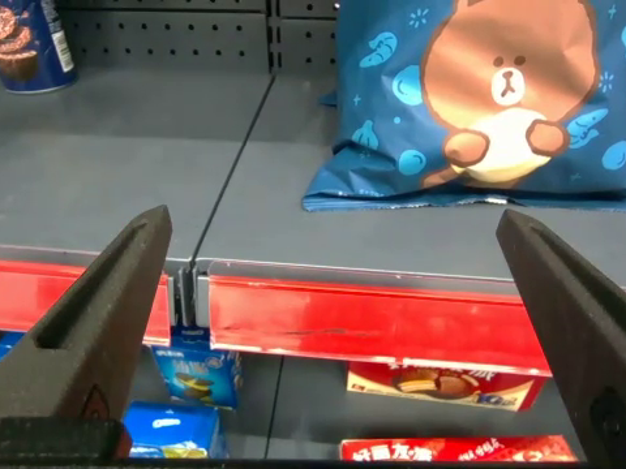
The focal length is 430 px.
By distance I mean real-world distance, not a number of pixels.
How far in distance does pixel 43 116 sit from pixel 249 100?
178 millimetres

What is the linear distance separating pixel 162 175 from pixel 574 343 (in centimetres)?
26.4

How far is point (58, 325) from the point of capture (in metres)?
0.079

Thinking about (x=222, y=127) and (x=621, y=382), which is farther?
(x=222, y=127)

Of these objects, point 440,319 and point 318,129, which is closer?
point 440,319

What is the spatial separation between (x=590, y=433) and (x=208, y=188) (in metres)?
0.241

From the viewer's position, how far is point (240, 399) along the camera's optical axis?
596mm

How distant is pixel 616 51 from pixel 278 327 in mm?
222

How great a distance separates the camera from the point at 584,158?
0.772ft

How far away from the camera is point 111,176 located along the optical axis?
0.289 meters

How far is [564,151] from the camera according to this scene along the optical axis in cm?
23.4

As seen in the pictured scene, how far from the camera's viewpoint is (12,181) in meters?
0.284

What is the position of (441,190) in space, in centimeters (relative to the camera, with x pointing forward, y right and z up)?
(26.9, 8.1, 2.8)

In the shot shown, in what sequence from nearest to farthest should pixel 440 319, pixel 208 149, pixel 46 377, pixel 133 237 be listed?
pixel 46 377
pixel 133 237
pixel 440 319
pixel 208 149

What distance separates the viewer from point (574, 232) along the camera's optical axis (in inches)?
9.65

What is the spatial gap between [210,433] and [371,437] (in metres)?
0.227

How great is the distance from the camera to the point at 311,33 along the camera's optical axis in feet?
1.377

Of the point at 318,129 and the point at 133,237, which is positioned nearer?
the point at 133,237

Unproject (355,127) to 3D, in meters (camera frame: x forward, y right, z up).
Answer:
(0.250, 0.025, 0.063)

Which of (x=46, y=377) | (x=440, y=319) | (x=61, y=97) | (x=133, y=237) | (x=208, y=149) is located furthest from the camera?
(x=61, y=97)

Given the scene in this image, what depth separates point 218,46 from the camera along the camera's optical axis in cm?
43.0

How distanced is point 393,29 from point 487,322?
0.162 m

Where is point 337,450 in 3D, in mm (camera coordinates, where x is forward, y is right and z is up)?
(548, 31, -280)
